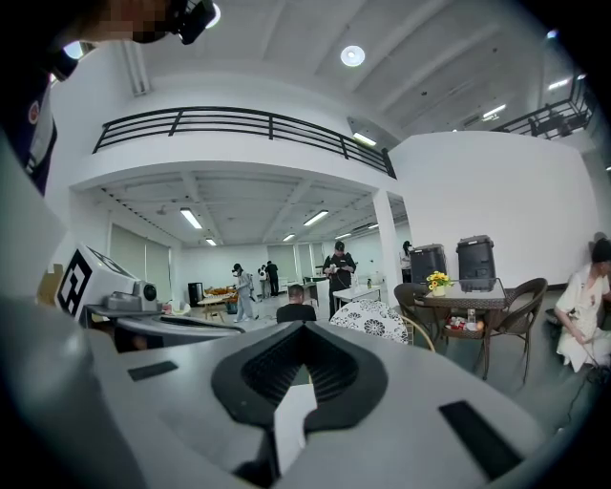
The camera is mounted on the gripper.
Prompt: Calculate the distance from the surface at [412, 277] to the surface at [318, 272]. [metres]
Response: around 3.41 m

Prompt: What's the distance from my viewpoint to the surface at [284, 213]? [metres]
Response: around 3.49 m

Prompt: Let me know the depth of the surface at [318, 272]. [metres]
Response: around 5.21 m

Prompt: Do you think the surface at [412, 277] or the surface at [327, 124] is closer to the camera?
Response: the surface at [412, 277]

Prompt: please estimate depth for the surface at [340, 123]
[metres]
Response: around 2.72 m

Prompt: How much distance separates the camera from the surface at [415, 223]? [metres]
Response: around 2.61 m

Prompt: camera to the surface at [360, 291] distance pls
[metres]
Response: around 1.99 m

